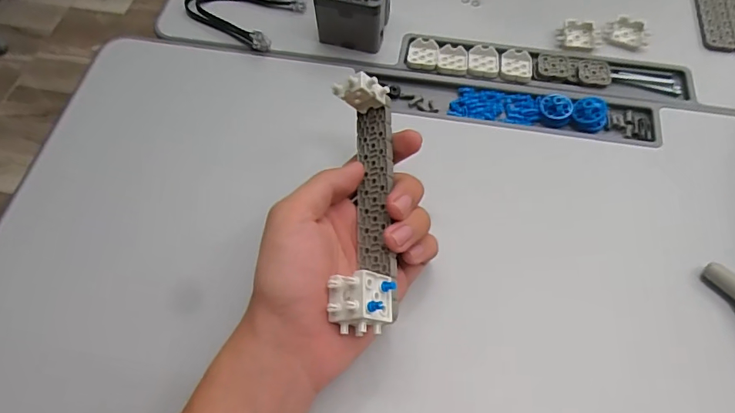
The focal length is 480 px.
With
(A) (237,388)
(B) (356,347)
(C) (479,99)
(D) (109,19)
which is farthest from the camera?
(D) (109,19)

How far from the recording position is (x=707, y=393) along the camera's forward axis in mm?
298

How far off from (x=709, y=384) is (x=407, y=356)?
189 mm

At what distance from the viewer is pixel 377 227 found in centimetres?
28.9

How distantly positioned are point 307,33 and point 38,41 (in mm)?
1167

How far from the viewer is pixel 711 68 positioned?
1.315 feet

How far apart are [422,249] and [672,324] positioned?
0.578 feet

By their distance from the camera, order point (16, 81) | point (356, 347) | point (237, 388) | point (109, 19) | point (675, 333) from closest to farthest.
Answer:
point (237, 388)
point (356, 347)
point (675, 333)
point (16, 81)
point (109, 19)

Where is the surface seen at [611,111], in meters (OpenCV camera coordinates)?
(0.194, -0.076, 0.381)

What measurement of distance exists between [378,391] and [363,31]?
274 mm

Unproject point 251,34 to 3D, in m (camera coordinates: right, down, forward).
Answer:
(-0.097, -0.143, 0.399)

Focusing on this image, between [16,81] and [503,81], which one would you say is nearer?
[503,81]

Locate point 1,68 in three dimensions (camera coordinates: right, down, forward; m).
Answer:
(-0.910, -0.341, 1.189)

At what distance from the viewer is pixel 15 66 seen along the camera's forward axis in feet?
3.982

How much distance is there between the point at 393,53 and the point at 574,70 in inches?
5.95

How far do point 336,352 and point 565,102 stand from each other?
0.856 ft

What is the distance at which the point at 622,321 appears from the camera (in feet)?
1.059

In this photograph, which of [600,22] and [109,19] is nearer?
[600,22]

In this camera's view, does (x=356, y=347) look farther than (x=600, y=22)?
No

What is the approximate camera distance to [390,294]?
26.7 cm

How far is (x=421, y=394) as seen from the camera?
29.9 centimetres

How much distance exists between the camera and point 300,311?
0.242m

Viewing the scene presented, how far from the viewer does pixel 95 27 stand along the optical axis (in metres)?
1.303
